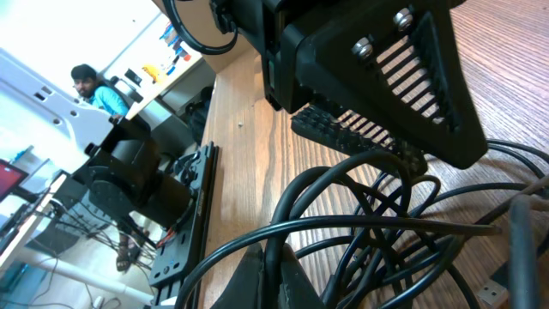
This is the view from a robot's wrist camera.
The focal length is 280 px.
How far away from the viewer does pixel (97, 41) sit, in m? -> 2.195 m
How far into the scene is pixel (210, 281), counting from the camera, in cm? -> 31.3 cm
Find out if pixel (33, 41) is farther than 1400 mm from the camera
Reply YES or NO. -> YES
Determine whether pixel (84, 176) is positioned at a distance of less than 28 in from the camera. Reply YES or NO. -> YES
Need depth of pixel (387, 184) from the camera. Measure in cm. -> 24.4 cm
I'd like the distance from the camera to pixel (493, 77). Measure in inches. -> 9.5 in
